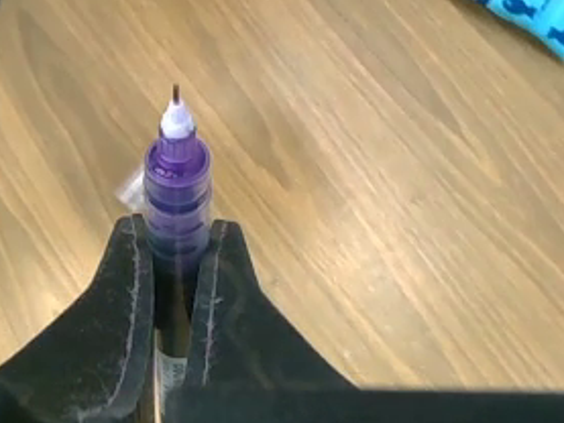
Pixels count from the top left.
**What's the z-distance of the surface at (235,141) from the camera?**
40.3cm

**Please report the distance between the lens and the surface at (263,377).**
8.1cm

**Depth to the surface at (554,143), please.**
37.6cm

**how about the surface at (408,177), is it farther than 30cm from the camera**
yes

